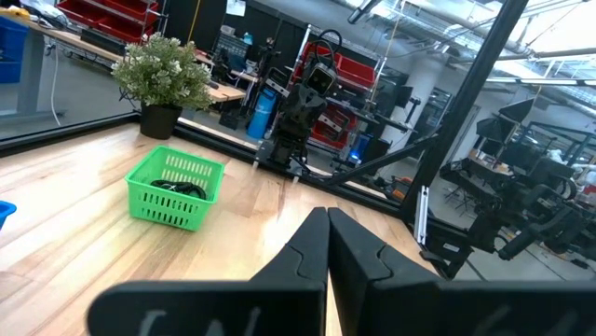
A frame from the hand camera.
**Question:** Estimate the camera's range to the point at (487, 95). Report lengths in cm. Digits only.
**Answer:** 478.7

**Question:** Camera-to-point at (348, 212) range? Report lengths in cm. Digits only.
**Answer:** 71.8

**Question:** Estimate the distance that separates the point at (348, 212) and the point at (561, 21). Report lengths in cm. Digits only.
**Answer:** 491.9

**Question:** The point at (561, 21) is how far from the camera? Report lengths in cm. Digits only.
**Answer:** 383.4

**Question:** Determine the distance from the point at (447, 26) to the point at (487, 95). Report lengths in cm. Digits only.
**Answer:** 126.6

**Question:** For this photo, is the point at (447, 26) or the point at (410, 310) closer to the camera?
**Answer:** point at (410, 310)

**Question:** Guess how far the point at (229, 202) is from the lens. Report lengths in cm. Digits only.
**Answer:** 53.7

